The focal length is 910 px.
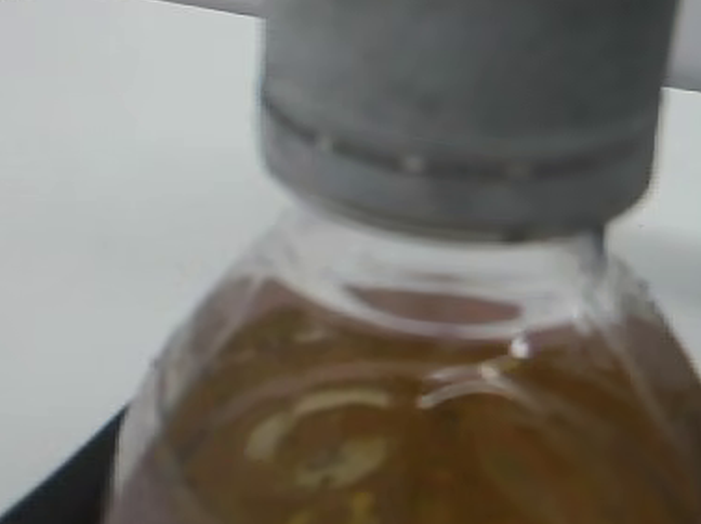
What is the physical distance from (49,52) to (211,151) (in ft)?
0.60

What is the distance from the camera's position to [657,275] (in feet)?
1.36

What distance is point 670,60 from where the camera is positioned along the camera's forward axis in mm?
591

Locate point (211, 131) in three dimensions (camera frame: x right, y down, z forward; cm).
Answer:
(-8.0, -7.5, 52.4)

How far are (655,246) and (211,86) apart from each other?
293 mm

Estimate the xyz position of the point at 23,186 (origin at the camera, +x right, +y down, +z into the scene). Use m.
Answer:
(-0.162, -0.038, 0.461)

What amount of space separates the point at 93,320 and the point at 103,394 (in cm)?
4.6

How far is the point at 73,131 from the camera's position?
51.7 cm

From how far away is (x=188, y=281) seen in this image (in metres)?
0.40

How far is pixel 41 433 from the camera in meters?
0.32

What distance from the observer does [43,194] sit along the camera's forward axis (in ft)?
1.50

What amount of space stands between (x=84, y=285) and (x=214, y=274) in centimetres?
5.3

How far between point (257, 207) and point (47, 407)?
156 millimetres

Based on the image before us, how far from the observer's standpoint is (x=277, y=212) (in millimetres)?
449

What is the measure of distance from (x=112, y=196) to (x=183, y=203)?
3.6 centimetres

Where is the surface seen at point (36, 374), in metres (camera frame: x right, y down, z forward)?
(-0.114, 0.040, 0.345)

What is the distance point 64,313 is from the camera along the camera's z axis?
376 millimetres

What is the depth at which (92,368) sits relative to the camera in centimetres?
34.9
